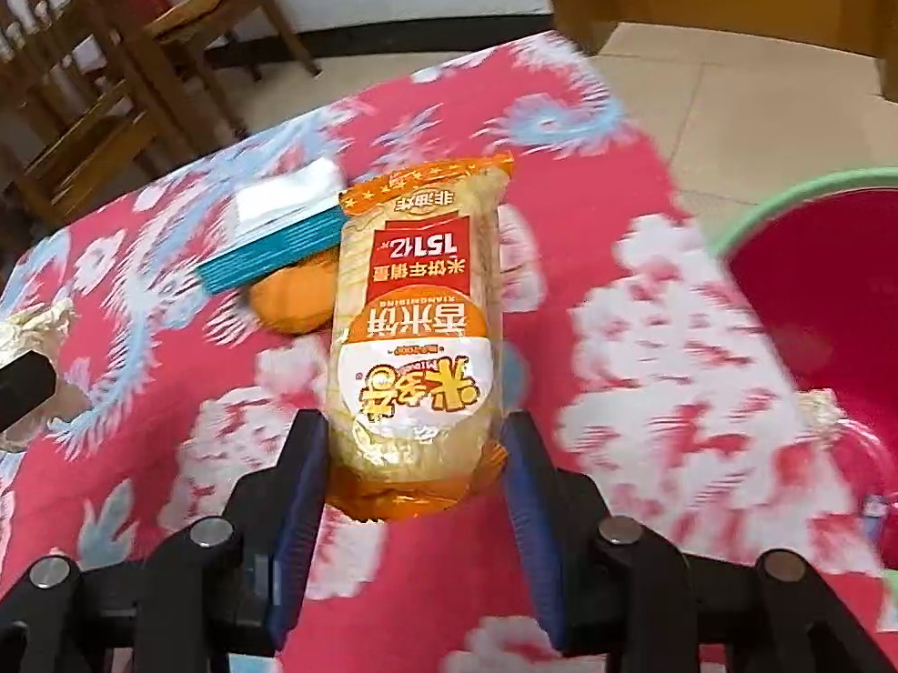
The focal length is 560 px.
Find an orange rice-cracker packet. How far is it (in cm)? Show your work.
Position in the image: (418, 319)
Opposite edges: (332, 334), (502, 339)
Size in pixels = sqrt((502 - 332)**2 + (339 - 334)**2) = 170 px
Physical size ~ 4.0 cm
Depth = focal length * physical size / size in pixels = 560 * 4.0 / 170 = 13.2 cm
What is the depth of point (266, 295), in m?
0.280
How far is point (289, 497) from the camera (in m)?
0.089
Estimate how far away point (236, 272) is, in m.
0.288
